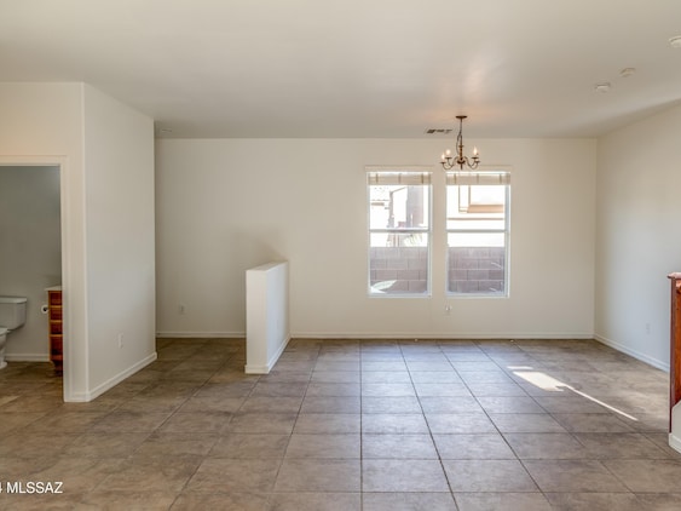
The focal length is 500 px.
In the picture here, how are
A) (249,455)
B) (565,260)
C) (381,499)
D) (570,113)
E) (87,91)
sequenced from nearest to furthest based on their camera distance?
(381,499), (249,455), (87,91), (570,113), (565,260)

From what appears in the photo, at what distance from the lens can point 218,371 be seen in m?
5.21

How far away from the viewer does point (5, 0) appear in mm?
2733

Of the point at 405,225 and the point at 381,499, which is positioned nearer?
the point at 381,499

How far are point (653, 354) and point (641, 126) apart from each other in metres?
2.51

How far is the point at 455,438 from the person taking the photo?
3.43m

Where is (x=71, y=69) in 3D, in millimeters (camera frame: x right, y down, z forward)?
(-2074, -1434, 3867)

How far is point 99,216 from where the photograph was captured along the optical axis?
444cm

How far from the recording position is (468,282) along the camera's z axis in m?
6.83

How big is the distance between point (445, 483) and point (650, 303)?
3.86 meters

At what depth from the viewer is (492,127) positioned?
5.97 meters

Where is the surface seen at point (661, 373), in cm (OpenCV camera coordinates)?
(324, 119, 500)

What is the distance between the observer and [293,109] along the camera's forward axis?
5080 millimetres

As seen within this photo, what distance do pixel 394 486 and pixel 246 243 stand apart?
453 cm

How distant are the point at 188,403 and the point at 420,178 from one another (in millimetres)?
4130

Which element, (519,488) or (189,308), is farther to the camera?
(189,308)

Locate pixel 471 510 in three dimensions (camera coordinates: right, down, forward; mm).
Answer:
(668, 1302, 2538)

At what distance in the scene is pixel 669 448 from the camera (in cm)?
325

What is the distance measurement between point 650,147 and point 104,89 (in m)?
5.53

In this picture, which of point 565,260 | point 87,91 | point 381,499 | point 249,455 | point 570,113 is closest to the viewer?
point 381,499

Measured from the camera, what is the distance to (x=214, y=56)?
11.7 feet

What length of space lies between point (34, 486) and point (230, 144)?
4.79 meters

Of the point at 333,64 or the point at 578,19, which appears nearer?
the point at 578,19
